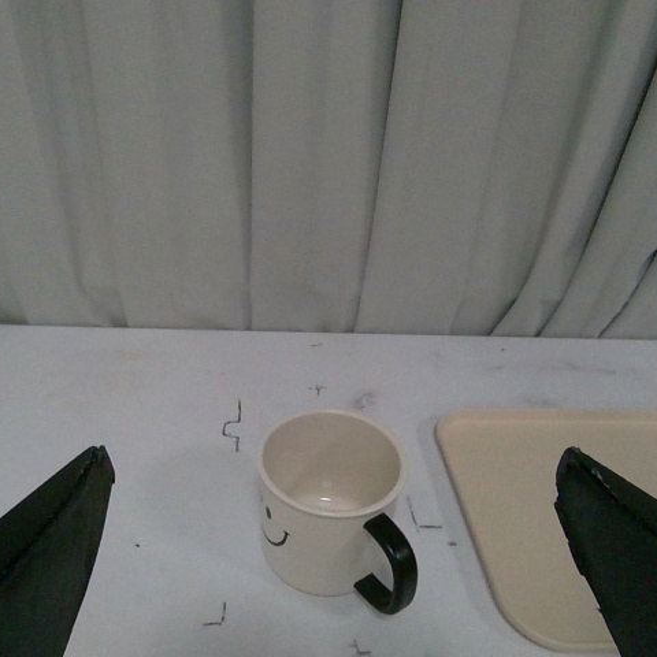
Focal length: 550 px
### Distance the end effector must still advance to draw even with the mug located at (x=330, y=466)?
8.7 inches

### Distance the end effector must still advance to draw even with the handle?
4.9 inches

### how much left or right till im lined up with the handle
2.4 inches right

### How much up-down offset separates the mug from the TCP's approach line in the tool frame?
8.4 inches down

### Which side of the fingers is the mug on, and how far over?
1.3 inches right

